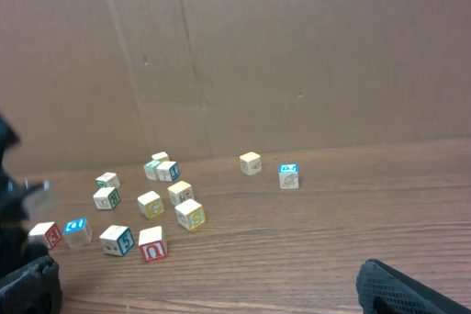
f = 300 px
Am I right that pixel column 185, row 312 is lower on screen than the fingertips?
Yes.
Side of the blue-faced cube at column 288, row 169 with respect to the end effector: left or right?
I'd say right.
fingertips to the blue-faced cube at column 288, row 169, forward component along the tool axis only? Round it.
Estimated 0.36 m.
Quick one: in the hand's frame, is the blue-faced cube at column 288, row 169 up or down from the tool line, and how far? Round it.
The gripper should go 0.14 m down.
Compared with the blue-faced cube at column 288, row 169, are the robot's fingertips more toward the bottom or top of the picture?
The robot's fingertips are nearer the bottom of the picture than the blue-faced cube at column 288, row 169.
